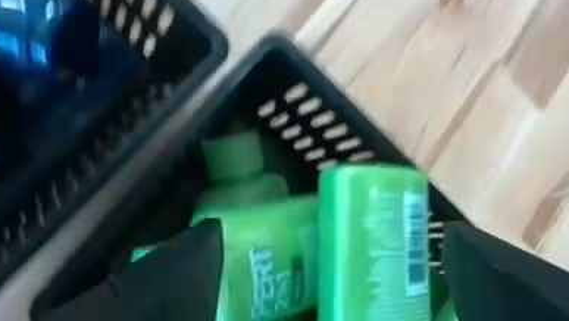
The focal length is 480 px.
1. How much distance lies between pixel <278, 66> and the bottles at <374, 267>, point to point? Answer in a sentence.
The real-world distance between pixel <278, 66> and the bottles at <374, 267> is approximately 2.9 inches.
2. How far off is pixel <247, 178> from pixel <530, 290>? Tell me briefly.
The estimated distance from pixel <247, 178> to pixel <530, 290> is 4.9 inches.
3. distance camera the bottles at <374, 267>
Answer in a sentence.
From the look of it, the bottles at <374, 267> are 5.7 inches from the camera.
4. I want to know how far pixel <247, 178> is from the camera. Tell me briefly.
Pixel <247, 178> is at a depth of 7.3 inches.
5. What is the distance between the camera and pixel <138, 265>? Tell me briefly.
The depth of pixel <138, 265> is 3.2 inches.
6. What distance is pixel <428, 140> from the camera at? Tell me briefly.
Pixel <428, 140> has a depth from the camera of 9.6 inches.
